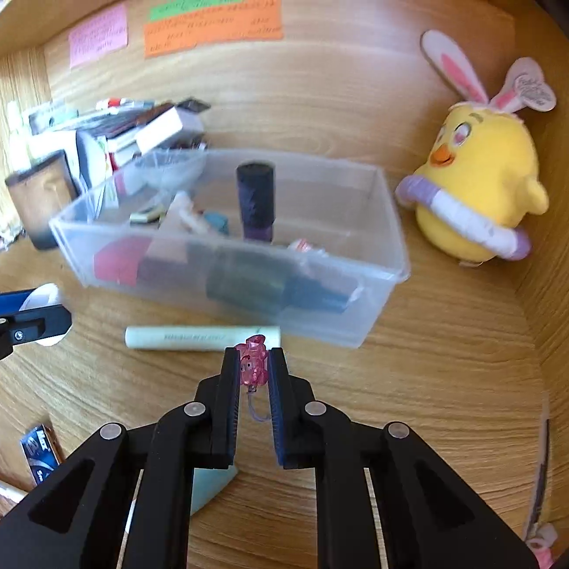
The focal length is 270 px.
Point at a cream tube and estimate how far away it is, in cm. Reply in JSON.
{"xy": [193, 338], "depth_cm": 17.2}
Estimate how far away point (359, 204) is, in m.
0.251
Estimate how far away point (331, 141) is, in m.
0.312
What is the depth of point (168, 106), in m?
0.290
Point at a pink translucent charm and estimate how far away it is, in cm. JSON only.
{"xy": [254, 352], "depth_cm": 12.2}
